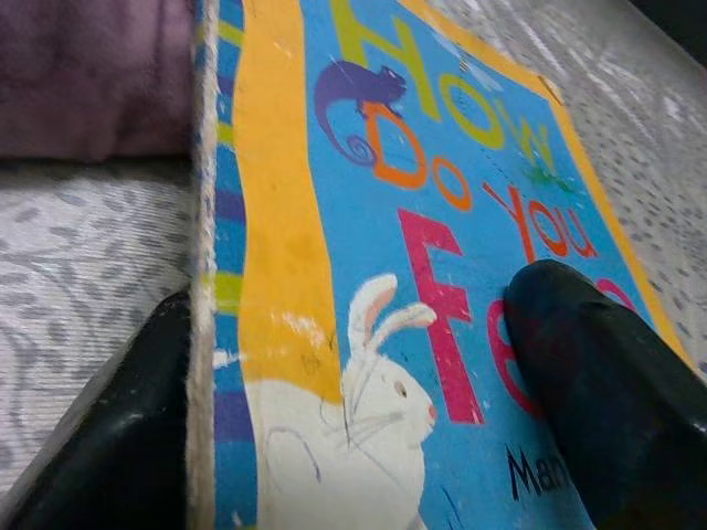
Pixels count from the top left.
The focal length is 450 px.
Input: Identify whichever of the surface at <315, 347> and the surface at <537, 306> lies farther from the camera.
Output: It would be the surface at <537, 306>.
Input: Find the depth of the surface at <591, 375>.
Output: Depth: 75 mm.
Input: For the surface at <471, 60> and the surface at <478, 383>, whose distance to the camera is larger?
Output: The surface at <471, 60> is the more distant one.
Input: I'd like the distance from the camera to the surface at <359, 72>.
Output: The depth is 111 mm.
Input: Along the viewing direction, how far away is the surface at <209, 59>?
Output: Depth: 80 mm.
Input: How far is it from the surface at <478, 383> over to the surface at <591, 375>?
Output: Around 20 mm.
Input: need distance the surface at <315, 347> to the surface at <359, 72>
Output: I'd say 76 mm.
